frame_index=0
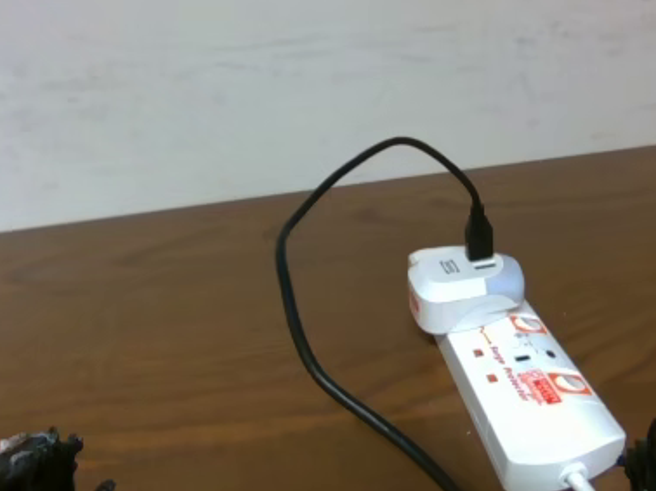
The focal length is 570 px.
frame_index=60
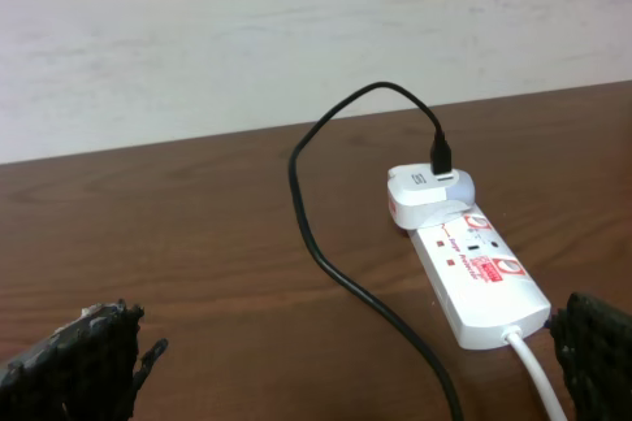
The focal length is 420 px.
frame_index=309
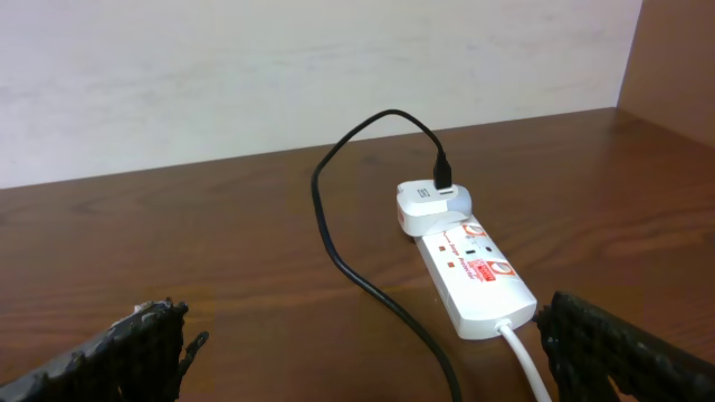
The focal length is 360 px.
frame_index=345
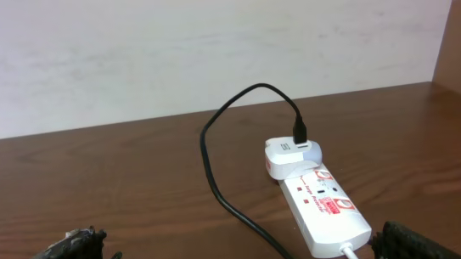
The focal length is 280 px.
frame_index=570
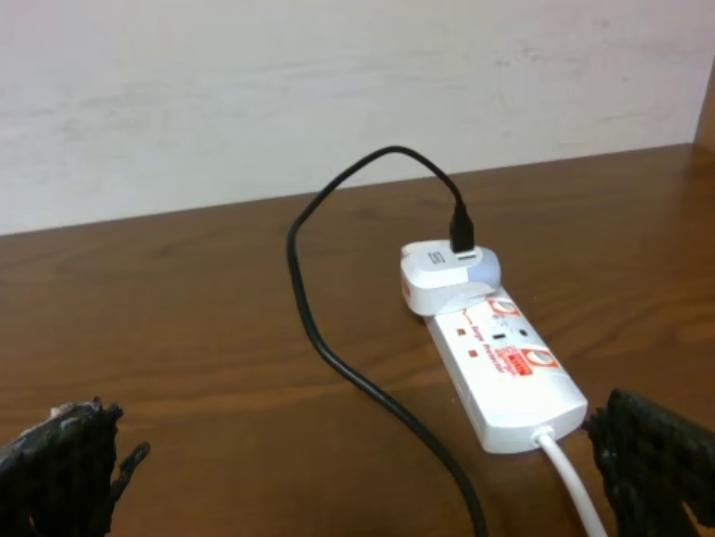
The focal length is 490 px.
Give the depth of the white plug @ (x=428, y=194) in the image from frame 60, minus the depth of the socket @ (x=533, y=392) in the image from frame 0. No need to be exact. 5 cm
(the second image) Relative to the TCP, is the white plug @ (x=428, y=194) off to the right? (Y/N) Y
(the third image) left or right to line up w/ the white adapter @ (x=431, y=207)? right
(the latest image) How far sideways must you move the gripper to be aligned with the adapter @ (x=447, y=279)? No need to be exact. right 7 cm
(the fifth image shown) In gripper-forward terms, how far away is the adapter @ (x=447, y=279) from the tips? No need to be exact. 23 cm
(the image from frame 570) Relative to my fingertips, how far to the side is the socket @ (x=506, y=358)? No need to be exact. right 10 cm
